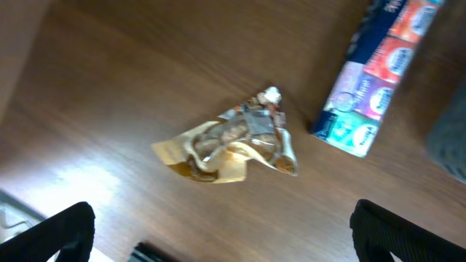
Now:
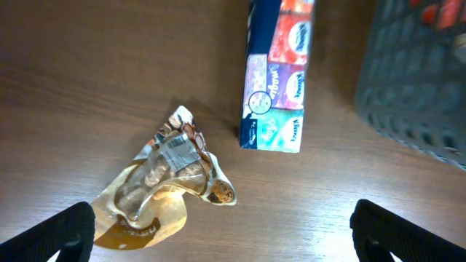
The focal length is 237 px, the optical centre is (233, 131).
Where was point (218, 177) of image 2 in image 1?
[284, 153]
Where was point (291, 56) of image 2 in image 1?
[385, 73]
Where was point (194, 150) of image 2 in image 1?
[270, 125]
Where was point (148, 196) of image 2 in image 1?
[221, 148]
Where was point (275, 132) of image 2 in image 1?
[348, 132]
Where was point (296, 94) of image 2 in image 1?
[378, 106]
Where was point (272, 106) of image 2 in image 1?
[353, 109]
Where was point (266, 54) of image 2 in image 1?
[363, 65]
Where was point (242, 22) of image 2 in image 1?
[347, 37]
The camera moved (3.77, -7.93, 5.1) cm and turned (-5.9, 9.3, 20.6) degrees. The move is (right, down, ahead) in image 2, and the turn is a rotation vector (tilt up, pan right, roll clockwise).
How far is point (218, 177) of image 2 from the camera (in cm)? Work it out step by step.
In image 1: (284, 153)
Lens distortion: small
Corrected for the turn = (284, 153) rotated by (5.9, -9.3, -20.6) degrees = (246, 117)
Disparity in y = 117 - 177 = -60 px
Pixels from centre = 117 - 131 = -14 px
Depth = (focal length · move down - pixels from centre · move ahead) / disparity = (237 · (-7.93) - (-14) · 5.1) / (-60) = (-1879.41 - (-71.4)) / (-60) = -1808.01 / (-60) = 30.1 cm
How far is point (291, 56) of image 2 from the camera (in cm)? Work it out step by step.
In image 1: (385, 73)
Lens distortion: small
Corrected for the turn = (385, 73) rotated by (5.9, -9.3, -20.6) degrees = (309, 10)
Disparity in y = 10 - 56 = -46 px
Pixels from centre = 10 - 131 = -121 px
Depth = (focal length · move down - pixels from centre · move ahead) / disparity = (237 · (-7.93) - (-121) · 5.1) / (-46) = (-1879.41 - (-617.1)) / (-46) = -1262.31 / (-46) = 27.4 cm
